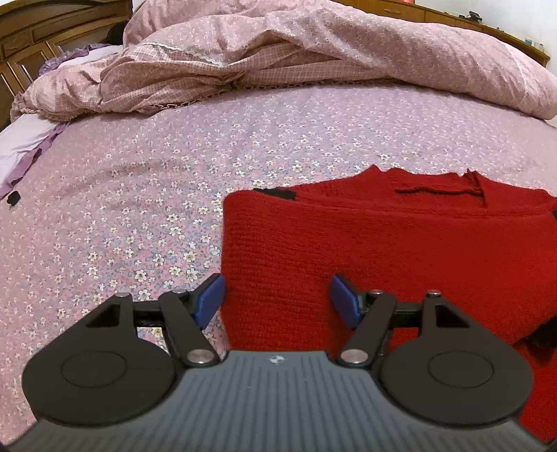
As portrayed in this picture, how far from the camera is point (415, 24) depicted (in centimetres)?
40.9

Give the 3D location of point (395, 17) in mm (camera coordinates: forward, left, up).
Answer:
(1503, -975, 1668)

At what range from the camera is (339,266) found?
162 mm

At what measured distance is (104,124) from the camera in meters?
0.454

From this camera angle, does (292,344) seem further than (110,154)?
No

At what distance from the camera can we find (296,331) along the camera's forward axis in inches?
5.14

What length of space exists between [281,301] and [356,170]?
19.5 cm

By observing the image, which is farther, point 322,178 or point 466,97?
point 466,97

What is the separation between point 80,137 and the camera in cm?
43.0

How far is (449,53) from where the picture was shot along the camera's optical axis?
1.295ft

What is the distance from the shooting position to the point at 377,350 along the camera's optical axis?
0.063 meters

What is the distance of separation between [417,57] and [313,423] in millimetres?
609

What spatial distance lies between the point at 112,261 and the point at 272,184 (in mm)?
179

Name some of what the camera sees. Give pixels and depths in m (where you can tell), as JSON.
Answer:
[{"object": "purple-trimmed pillow", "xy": [21, 146]}, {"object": "red knit sweater", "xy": [383, 250], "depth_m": 0.171}, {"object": "crumpled pink duvet", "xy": [278, 52], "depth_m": 0.417}, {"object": "flowered bedsheet", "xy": [139, 194], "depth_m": 0.272}, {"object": "wooden headboard", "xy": [31, 31]}]

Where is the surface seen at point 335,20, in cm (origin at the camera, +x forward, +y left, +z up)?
(39.6, -11.3, 39.4)

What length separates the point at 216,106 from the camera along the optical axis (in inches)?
17.08

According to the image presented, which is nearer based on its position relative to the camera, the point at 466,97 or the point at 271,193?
the point at 271,193

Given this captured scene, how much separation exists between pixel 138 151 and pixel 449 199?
0.419 metres
